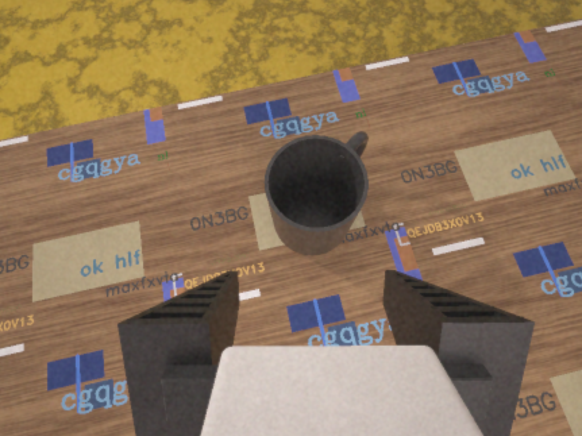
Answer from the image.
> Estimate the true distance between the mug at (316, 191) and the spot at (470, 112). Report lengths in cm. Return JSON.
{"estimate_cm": 19.4}
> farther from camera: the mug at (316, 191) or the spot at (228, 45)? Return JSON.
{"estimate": "spot at (228, 45)"}
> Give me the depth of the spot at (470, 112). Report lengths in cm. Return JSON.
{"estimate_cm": 37.9}
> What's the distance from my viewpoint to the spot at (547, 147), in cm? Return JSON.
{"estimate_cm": 36.6}
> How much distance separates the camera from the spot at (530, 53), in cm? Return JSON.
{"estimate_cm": 39.9}
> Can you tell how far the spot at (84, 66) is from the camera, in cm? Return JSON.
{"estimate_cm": 149.0}
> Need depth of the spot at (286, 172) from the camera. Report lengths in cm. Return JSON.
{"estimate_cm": 30.7}
